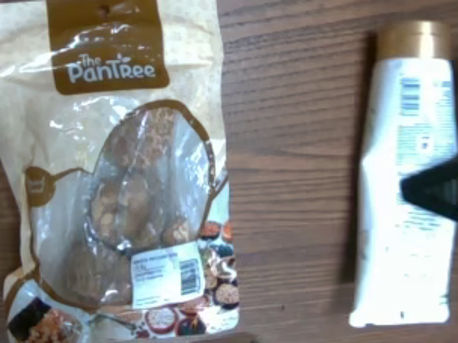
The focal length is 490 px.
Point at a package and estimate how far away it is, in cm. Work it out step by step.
Position in the image: (100, 65)
Endpoints: (11, 187), (225, 169)
Size in the image = √((225 − 11)² + (187 − 169)²) = 215 px
Physical size ≈ 13.4 cm
Depth = focal length × physical size ÷ size in the image = 490 × 13.4 ÷ 215 = 30.5 cm
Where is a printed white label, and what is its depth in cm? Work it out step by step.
Position in the image: (167, 268)
Endpoints: (132, 282), (200, 269)
Size in the image = √((200 − 132)² + (282 − 269)²) = 69 px
Physical size ≈ 4.5 cm
Depth = focal length × physical size ÷ size in the image = 490 × 4.5 ÷ 69 = 32.0 cm
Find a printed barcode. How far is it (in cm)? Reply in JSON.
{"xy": [409, 83], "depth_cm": 33.1}
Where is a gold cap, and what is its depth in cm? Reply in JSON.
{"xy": [415, 38], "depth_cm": 33.3}
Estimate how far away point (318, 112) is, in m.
0.356
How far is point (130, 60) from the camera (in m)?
0.303
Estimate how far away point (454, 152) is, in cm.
33.5
